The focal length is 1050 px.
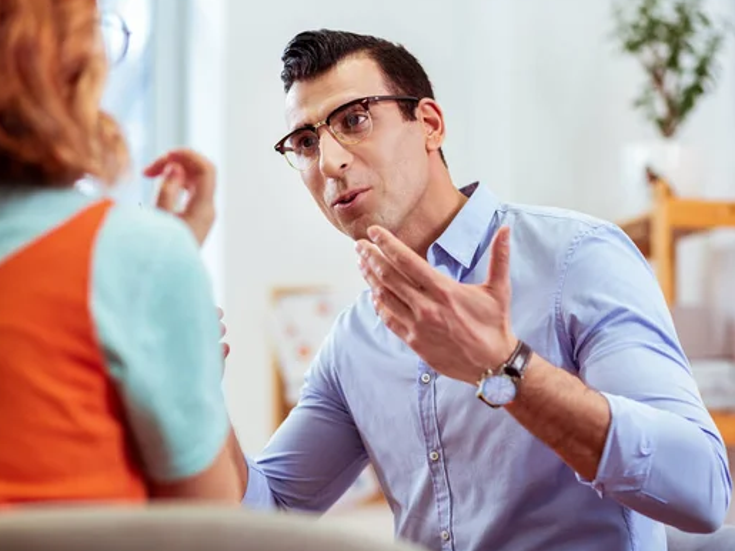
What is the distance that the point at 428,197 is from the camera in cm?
170

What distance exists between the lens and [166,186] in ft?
3.69

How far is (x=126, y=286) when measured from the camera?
75 centimetres

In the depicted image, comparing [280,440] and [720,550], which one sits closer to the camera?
[720,550]

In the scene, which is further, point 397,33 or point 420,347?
point 397,33

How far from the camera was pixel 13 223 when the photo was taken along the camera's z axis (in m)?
0.77

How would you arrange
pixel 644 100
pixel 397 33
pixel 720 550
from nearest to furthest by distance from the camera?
1. pixel 720 550
2. pixel 644 100
3. pixel 397 33

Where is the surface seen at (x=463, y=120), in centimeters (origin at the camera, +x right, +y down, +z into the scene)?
(33, -53, 360)

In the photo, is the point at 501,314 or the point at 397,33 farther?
the point at 397,33

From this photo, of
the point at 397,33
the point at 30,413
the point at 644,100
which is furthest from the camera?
the point at 397,33

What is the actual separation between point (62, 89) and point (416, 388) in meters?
0.87

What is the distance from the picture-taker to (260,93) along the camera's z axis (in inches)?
134

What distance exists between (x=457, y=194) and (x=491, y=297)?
0.62 metres

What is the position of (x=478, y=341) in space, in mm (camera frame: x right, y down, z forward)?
(120, 72, 1130)

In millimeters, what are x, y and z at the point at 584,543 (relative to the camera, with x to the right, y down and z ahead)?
(293, 362, 1410)

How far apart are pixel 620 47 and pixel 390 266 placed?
232cm

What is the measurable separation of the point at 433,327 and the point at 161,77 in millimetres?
2843

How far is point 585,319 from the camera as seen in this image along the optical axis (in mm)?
1411

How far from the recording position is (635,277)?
4.69 feet

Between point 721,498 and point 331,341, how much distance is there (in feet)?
2.29

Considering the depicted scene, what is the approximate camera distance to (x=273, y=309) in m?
3.35

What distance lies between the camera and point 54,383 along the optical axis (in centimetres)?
72

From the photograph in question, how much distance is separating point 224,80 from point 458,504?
220 centimetres
